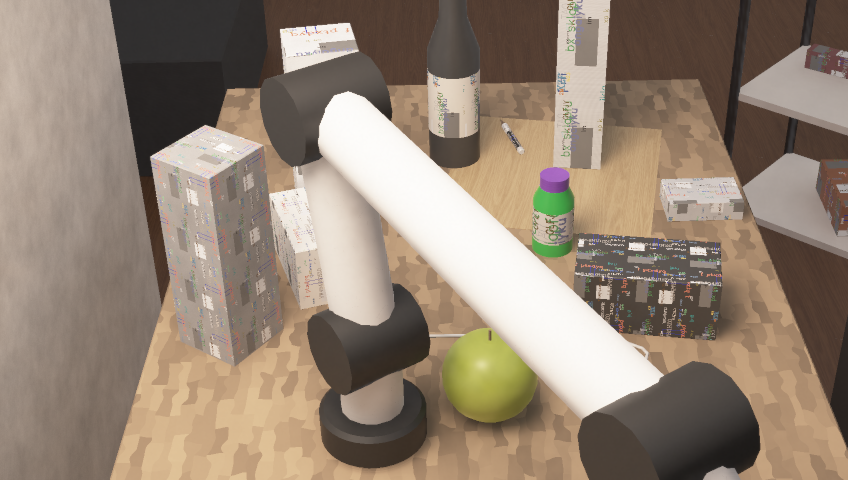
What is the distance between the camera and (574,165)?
1464 millimetres

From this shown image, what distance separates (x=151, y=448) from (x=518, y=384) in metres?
0.320

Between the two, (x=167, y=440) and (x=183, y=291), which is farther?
(x=183, y=291)

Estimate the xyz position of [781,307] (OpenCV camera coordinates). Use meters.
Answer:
(0.349, 0.066, 1.232)

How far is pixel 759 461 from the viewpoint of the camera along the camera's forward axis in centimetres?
105.3

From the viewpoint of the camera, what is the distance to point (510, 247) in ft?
2.641

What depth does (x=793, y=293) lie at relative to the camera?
2449 mm

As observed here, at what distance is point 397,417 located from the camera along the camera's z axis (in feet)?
3.470

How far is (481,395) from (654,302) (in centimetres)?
21.7

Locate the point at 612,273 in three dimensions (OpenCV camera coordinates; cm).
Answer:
(17.6, 3.1, 117.5)

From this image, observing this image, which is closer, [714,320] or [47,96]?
[714,320]

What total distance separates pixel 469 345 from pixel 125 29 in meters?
2.022

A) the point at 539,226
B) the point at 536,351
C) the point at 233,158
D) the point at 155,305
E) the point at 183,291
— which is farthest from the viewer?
the point at 155,305

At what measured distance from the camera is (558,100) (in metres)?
1.422

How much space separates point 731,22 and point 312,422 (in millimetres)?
2719

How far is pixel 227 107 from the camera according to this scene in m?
1.620

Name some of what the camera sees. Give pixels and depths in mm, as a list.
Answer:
- box (651,284): 1167 mm

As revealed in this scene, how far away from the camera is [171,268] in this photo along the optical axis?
1.160m
